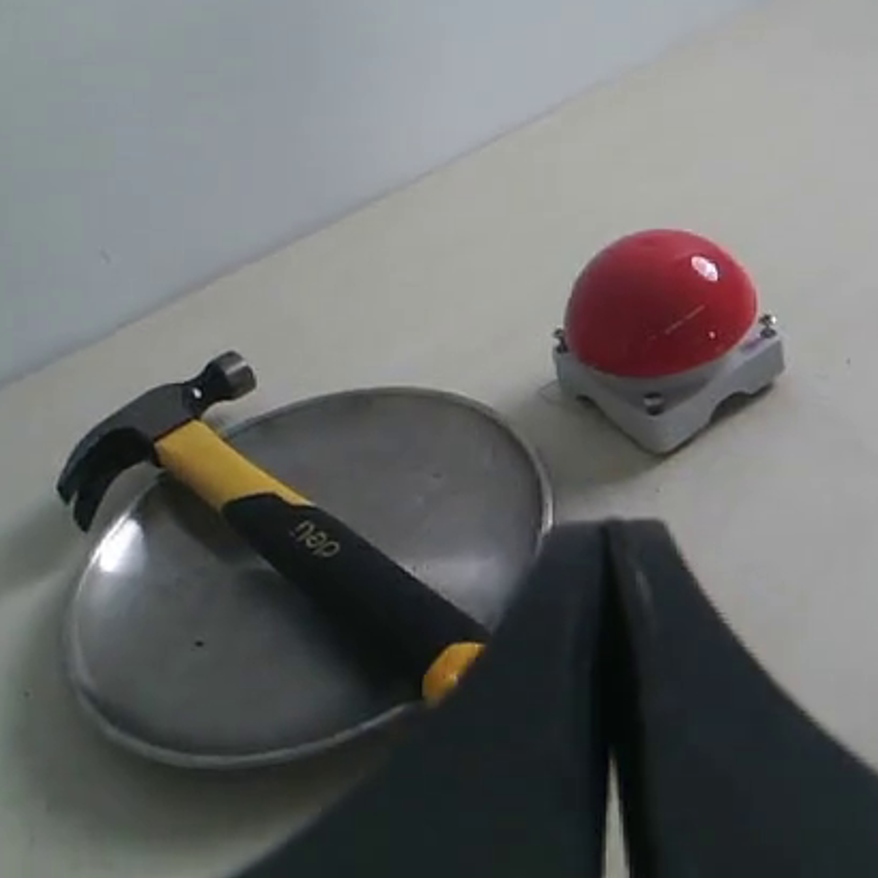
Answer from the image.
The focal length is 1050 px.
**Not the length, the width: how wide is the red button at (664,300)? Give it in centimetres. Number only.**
8.5

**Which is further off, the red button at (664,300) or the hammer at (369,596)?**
red button

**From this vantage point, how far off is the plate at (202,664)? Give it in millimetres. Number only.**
409

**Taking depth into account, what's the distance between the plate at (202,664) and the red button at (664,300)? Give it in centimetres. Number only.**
23.5

